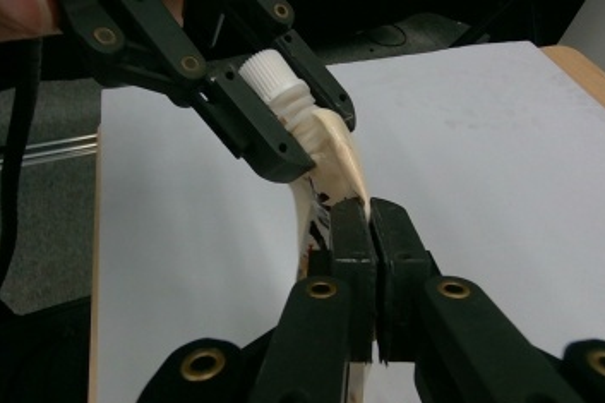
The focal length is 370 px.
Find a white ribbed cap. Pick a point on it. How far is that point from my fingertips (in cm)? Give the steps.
Where the fingertips would meet: at (361, 227), depth ~ 11.2 cm
White ribbed cap: at (268, 74), depth ~ 12.3 cm
Ahead = object depth - fingertip depth = 12.3 - 11.2 = 1.1 cm
Right of the fingertips ~ -3.0 cm
Down from the fingertips ~ -5.0 cm
Distance = sqrt(ahead**2 + right**2 + down**2) = sqrt(1.1**2 + (-3.0)**2 + (-5.0)**2) = 5.9 cm
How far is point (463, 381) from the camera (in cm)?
5.5
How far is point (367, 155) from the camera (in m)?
0.34
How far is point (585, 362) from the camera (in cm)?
5.7
